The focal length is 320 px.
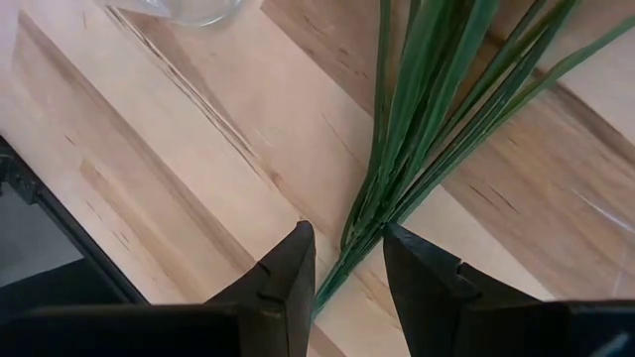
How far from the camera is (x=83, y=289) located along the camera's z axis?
8.73 inches

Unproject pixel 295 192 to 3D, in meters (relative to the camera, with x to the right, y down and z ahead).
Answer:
(-0.012, 0.006, 0.134)

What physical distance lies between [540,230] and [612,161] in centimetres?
2.7

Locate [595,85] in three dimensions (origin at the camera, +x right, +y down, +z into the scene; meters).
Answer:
(0.072, -0.025, 0.084)

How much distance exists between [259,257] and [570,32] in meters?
0.14

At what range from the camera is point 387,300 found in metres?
0.13

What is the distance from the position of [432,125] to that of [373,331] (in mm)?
92

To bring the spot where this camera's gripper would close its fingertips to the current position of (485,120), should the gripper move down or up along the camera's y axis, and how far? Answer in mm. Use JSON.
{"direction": "up", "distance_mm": 36}

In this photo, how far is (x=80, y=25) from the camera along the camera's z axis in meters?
0.16

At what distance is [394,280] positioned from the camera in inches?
3.67

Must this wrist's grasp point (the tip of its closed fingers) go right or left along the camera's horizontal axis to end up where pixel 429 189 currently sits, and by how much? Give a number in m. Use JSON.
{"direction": "right", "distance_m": 0.025}

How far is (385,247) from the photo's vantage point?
103mm

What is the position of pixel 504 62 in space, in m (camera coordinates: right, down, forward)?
(0.051, -0.033, 0.091)

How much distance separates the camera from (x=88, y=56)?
0.531 feet

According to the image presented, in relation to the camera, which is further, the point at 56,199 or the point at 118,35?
the point at 56,199

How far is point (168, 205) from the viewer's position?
170mm

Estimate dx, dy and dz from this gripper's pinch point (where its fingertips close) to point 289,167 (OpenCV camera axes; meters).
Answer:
(-0.025, -0.023, 0.022)

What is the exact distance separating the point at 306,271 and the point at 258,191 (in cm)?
7.0

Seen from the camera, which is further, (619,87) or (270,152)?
(270,152)

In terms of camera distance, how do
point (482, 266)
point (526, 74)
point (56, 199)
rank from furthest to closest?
1. point (56, 199)
2. point (482, 266)
3. point (526, 74)

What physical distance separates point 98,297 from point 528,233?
25.7 cm

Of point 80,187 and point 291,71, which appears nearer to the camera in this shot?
point 291,71

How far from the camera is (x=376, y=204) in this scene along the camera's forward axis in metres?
0.11

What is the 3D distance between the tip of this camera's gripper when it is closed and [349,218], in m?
0.02

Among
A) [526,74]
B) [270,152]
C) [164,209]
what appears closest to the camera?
[526,74]

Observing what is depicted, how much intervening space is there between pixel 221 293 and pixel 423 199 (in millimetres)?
75

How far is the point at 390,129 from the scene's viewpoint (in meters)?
0.11
